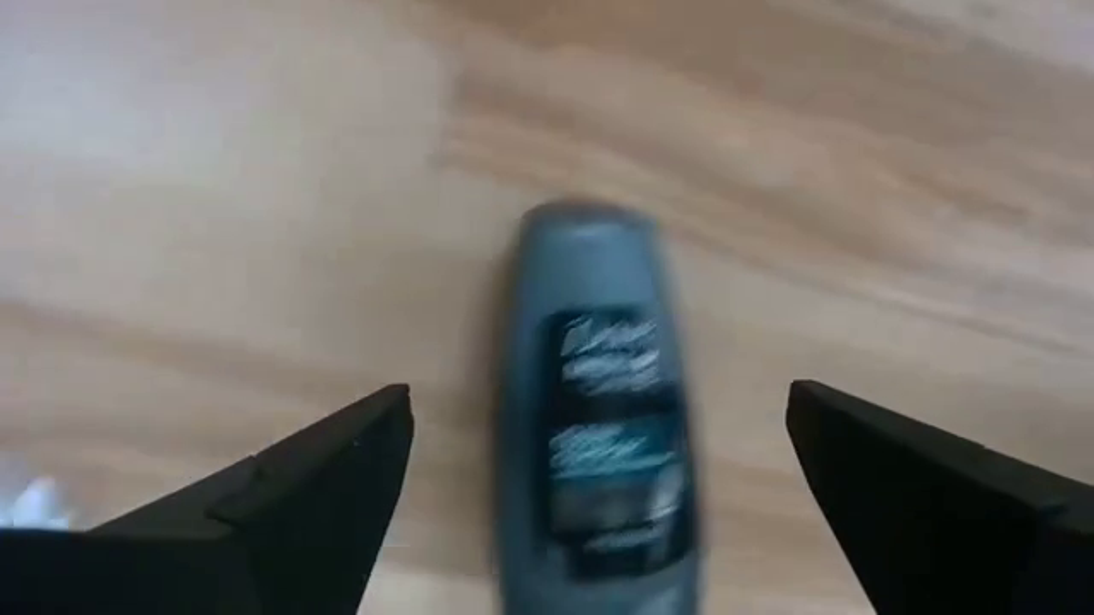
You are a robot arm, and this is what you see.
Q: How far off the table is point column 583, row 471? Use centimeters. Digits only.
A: 2
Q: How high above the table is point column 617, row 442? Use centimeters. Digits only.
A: 2
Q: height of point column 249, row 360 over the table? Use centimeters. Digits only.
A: 0
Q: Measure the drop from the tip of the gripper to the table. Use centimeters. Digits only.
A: 3
